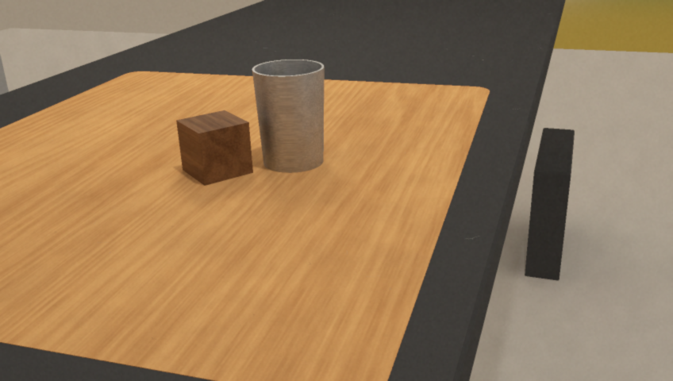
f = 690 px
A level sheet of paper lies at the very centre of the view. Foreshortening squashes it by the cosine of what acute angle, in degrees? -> 67 degrees
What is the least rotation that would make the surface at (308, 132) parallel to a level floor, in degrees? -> 87 degrees
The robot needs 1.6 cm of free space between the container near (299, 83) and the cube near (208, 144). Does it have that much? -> no
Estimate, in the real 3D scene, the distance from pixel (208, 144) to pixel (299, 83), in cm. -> 7.1 cm
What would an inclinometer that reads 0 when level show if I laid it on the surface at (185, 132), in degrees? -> 90 degrees
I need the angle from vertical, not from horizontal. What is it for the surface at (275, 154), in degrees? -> 3 degrees
